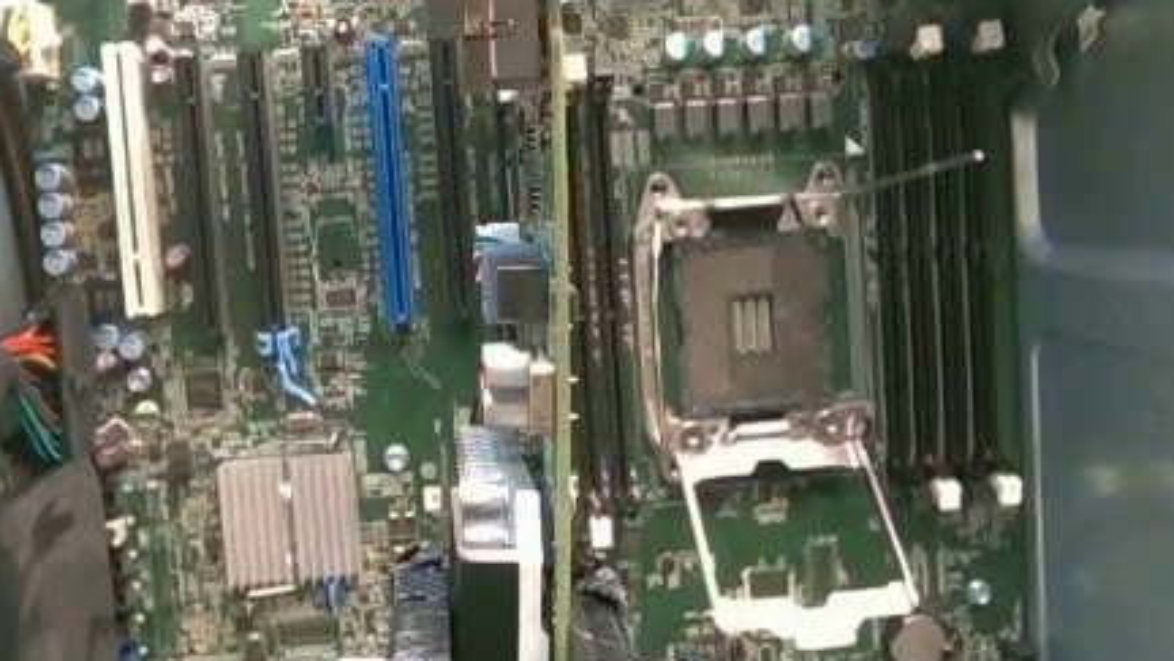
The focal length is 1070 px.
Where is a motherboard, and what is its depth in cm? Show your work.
Location: (281, 183)
Endpoints: (97, 343), (1010, 242)
Apparent size = √((1010 - 97)² + (343 - 242)²) = 919 px
Physical size ≈ 30.3 cm
Distance from the camera = focal length · physical size / apparent size = 1070 · 30.3 / 919 = 35.3 cm
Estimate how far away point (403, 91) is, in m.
0.348
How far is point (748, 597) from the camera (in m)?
0.363
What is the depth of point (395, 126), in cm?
34.2
